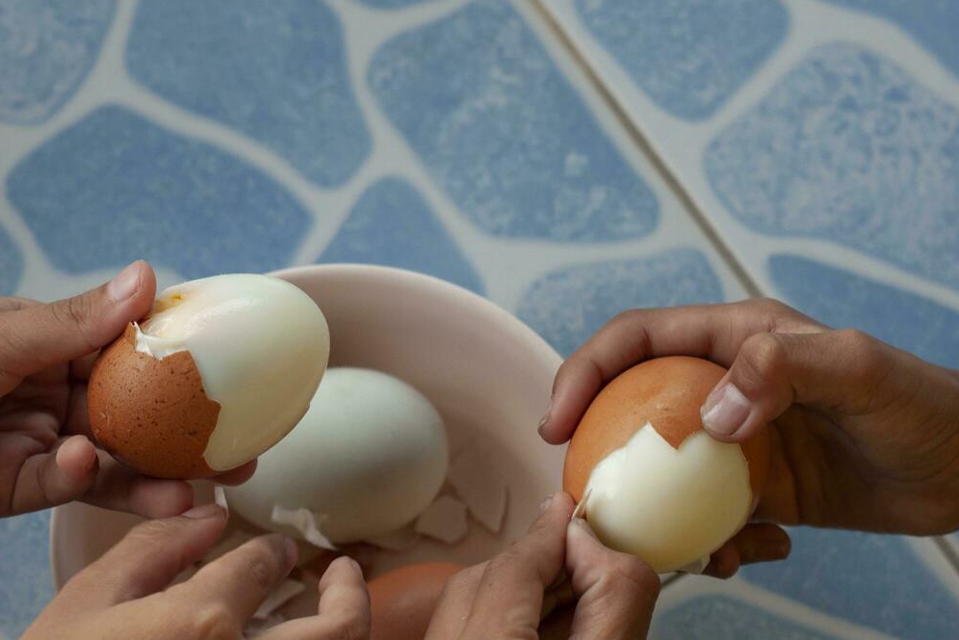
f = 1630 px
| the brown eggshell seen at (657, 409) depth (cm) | 36.1 |
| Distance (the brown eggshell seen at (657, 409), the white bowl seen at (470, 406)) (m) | 0.087 |
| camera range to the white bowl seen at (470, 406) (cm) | 44.0 |
